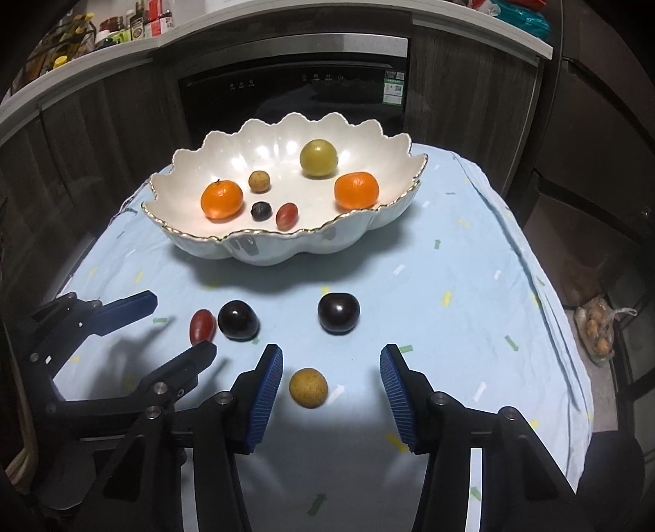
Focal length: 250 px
Question: Depth reading at point (155, 363)?
Answer: 148 mm.

Question: Can you see whether the longan seen at (308, 388) or the bowl seen at (262, 250) is farther from the camera?
Answer: The bowl.

Question: camera to point (252, 94) distance pls
Answer: 467 mm.

Question: Give the depth of point (398, 118) relative to the camera.
Answer: 478 mm.

Question: Point (494, 328) — depth?
Answer: 161 mm.

